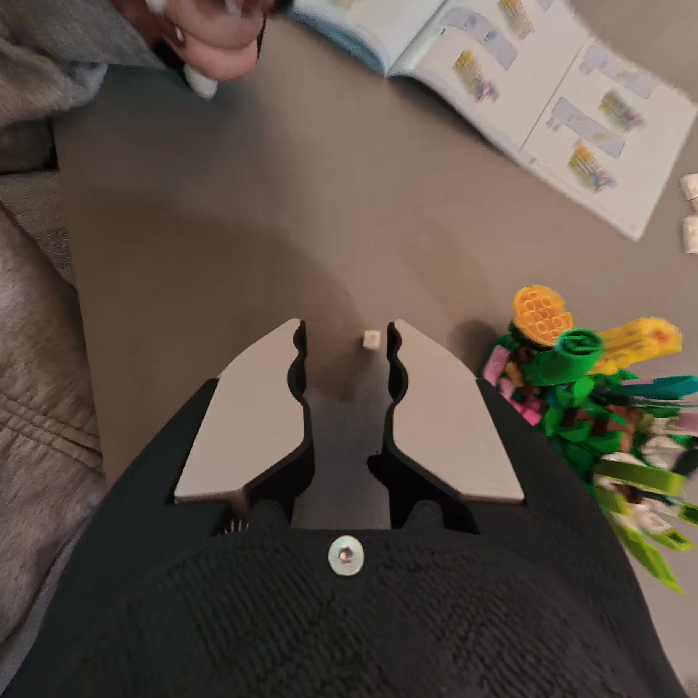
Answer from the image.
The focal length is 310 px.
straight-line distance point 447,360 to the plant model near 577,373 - 6.3 centimeters
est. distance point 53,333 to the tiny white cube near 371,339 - 19.5 centimeters
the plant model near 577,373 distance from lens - 12.3 centimeters
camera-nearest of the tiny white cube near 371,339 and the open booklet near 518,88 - the tiny white cube
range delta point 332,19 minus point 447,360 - 8.1 centimeters
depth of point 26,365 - 17.9 centimeters
